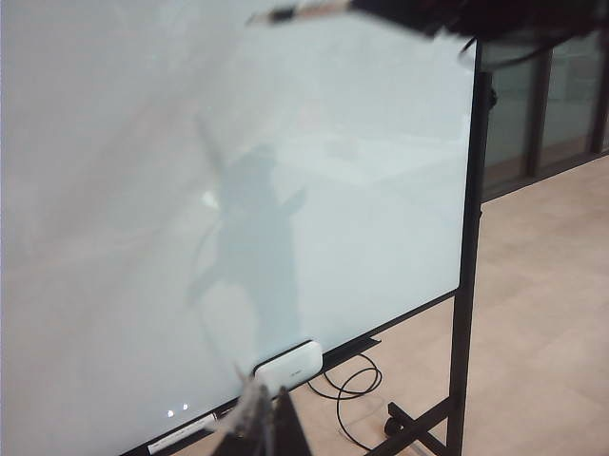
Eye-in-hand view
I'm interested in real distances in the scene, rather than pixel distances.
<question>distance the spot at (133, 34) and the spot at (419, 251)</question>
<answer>My estimate is 64.3 cm.</answer>
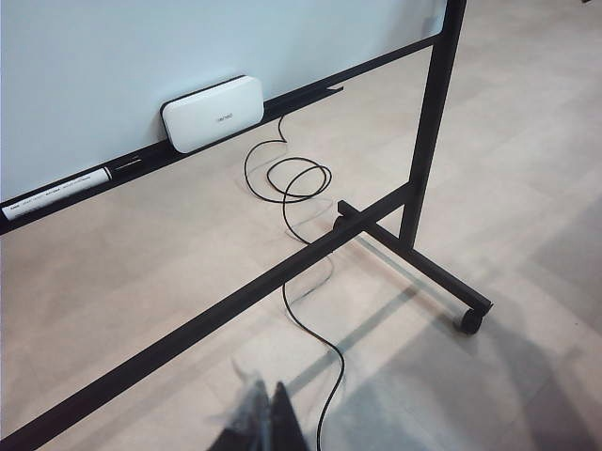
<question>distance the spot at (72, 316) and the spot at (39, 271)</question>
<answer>My estimate is 23.8 cm.</answer>
